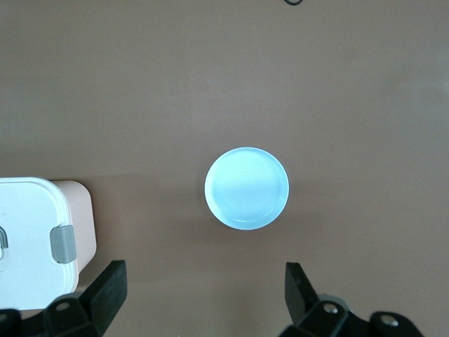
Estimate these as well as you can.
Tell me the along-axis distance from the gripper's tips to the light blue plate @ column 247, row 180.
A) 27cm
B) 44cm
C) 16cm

B)

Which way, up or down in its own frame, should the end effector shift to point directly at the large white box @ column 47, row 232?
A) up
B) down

B)

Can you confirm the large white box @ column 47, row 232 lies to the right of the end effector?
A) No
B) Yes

A)

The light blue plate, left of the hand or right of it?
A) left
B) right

B)

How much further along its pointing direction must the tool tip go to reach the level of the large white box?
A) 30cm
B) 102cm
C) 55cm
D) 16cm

A)

